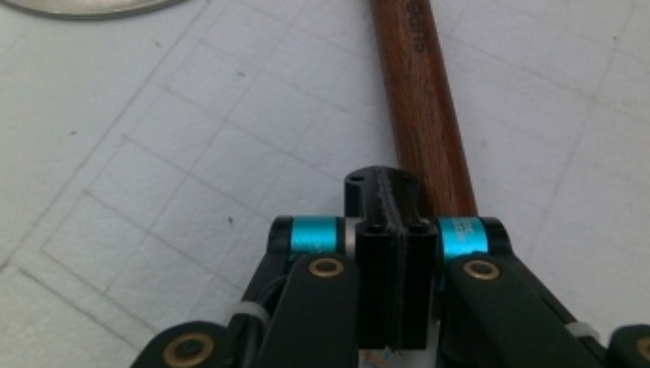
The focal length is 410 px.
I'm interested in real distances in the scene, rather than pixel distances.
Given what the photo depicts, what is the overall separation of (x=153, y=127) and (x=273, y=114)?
3.7 centimetres

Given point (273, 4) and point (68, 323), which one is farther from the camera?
point (273, 4)

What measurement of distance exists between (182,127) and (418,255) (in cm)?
8.5

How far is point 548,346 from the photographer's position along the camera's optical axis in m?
0.052

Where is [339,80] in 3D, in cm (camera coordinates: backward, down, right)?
(-12.7, -3.2, 0.4)

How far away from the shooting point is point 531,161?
0.115m

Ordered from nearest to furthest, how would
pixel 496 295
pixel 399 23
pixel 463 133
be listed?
pixel 496 295 < pixel 399 23 < pixel 463 133

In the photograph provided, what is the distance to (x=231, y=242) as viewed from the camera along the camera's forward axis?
11.4cm

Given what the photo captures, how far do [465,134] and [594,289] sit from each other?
53mm

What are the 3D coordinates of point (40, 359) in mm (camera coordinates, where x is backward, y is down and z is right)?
(-108, 46, -74)

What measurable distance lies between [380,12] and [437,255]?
0.062 metres

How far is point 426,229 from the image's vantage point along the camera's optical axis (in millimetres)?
75

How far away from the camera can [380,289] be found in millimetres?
76

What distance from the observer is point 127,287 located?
112 mm

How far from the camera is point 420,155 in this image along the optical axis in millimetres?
91

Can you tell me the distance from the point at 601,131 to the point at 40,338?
0.166 metres

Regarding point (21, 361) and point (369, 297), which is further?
point (21, 361)

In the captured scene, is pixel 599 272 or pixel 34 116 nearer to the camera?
pixel 599 272

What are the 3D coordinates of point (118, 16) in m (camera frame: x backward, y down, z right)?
(-0.140, -0.057, -0.070)

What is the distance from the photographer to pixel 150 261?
114mm

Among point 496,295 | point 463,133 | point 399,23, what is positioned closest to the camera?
point 496,295

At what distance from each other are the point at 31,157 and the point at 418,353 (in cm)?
12.6

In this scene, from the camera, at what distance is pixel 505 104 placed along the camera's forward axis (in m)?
0.121
